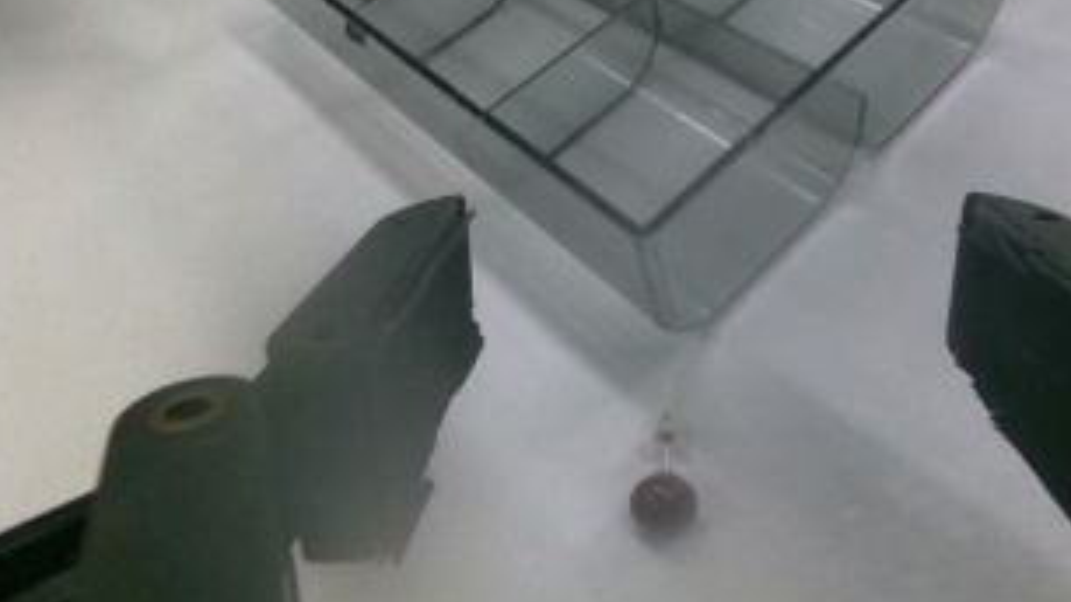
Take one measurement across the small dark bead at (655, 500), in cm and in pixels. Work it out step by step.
Real span ≈ 1.1 cm
Opposite edges: (631, 500), (694, 500)
Apparent span = 694 − 631 = 63 px
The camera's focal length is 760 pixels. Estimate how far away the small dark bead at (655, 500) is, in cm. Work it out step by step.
Depth = focal length × real span ÷ apparent span = 760 × 1.1 ÷ 63 = 13.3 cm
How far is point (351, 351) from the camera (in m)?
0.06
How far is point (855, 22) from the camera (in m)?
0.20
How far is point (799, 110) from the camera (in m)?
0.13
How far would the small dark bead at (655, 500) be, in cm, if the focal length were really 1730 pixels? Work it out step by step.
Depth = focal length × real span ÷ apparent span = 1730 × 1.1 ÷ 63 = 30.2 cm
